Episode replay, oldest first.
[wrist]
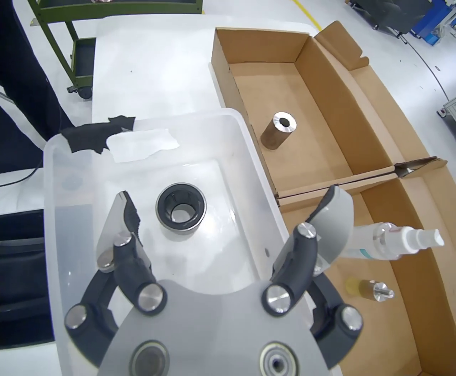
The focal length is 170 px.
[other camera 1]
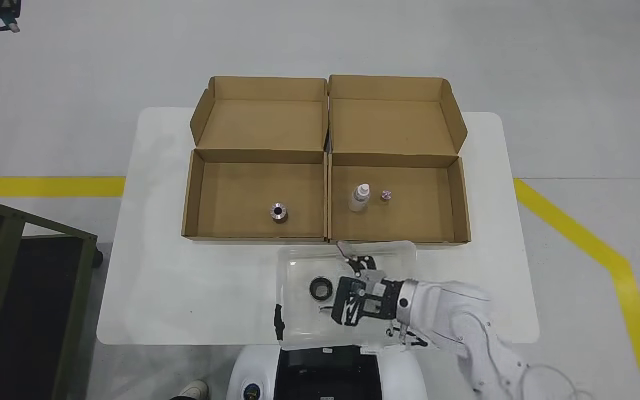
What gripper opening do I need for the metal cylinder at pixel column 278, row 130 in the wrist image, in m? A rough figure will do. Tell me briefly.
I'd say 0.04 m.
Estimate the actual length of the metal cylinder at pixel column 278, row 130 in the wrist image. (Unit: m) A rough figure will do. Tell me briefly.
close to 0.06 m
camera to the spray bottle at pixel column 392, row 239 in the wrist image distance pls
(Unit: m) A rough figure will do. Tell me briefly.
0.15 m, roughly.
